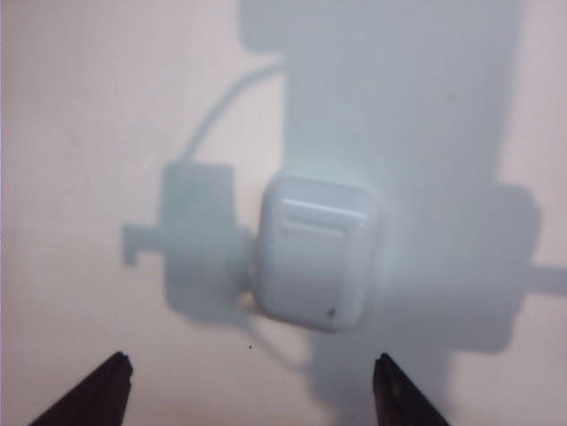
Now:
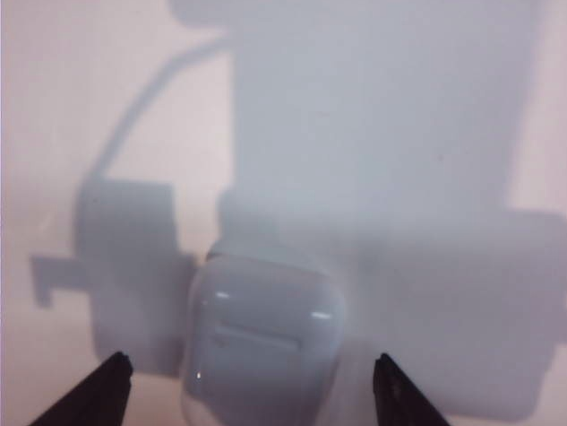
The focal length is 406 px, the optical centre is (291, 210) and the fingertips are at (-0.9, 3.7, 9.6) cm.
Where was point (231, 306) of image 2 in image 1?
[294, 205]
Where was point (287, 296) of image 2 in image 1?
[335, 199]
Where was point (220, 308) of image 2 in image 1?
[286, 207]
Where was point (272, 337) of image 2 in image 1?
[324, 228]
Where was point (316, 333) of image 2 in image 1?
[357, 225]
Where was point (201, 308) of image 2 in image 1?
[271, 209]
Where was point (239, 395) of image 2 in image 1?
[300, 275]
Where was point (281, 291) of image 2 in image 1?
[331, 196]
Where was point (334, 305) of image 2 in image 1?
[370, 210]
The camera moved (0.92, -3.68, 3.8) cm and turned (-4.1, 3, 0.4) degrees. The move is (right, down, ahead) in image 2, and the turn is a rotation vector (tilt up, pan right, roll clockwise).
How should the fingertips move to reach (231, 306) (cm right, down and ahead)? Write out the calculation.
Same point in image 1: (294, 205)
Lens distortion: small
Corrected for the turn = (294, 205) rotated by (4.1, -3, -0.4) degrees = (273, 176)
Shift in y = 176 - 306 = -130 px
Pixels from centre = 176 - 210 = -34 px
Depth = (focal length * move down - pixels from centre * move ahead) / shift = (406 * (-3.68) - (-34) * 3.8) / (-130) = (-1494.08 - (-129.2)) / (-130) = -1364.88 / (-130) = 10.5 cm
Right of the camera = (x - centre x) * depth / focal length = (231 - 291) * 10.5 / 406 = -1.6 cm
Down from the camera = (y - centre y) * depth / focal length = (306 - 210) * 10.5 / 406 = 2.5 cm
From the fingertips = (right, down, depth) - fingertips = (-1.6, 2.5, 10.5) - (-0.9, 3.7, 9.6) = (-0.7, -1.2, 0.9) cm
Is that point where the fingertips would close? maybe
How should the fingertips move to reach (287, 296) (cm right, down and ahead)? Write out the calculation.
Same point in image 1: (335, 199)
Lens distortion: small
Corrected for the turn = (335, 199) rotated by (4.1, -3, -0.4) degrees = (314, 170)
Shift in y = 170 - 296 = -126 px
Pixels from centre = 170 - 210 = -40 px
Depth = (focal length * move down - pixels from centre * move ahead) / shift = (406 * (-3.68) - (-40) * 3.8) / (-126) = (-1494.08 - (-152)) / (-126) = -1342.08 / (-126) = 10.7 cm
Right of the camera = (x - centre x) * depth / focal length = (287 - 291) * 10.7 / 406 = -0.1 cm
Down from the camera = (y - centre y) * depth / focal length = (296 - 210) * 10.7 / 406 = 2.3 cm
From the fingertips = (right, down, depth) - fingertips = (-0.1, 2.3, 10.7) - (-0.9, 3.7, 9.6) = (0.8, -1.4, 1.1) cm
Is that point where the fingertips would close? no
